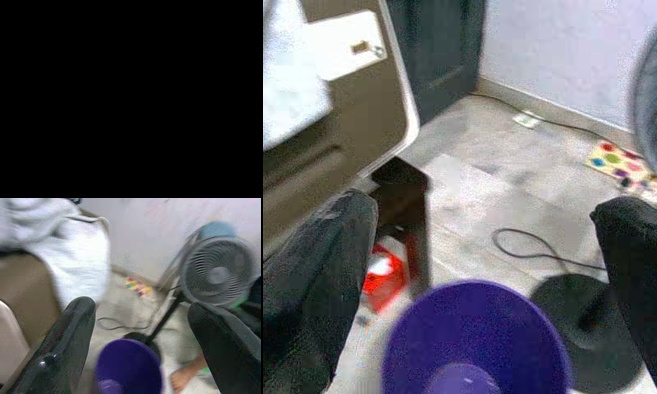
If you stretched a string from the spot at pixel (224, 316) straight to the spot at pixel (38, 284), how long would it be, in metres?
0.178
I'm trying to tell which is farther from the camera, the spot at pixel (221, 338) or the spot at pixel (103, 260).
spot at pixel (103, 260)
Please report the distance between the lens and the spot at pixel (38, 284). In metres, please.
0.178
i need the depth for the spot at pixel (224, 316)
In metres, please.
0.076
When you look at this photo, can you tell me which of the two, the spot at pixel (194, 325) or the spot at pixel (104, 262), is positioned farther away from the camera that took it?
spot at pixel (104, 262)
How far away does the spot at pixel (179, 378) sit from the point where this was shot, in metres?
0.987
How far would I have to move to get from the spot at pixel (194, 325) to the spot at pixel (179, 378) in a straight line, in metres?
1.036
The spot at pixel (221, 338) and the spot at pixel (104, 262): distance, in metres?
0.249
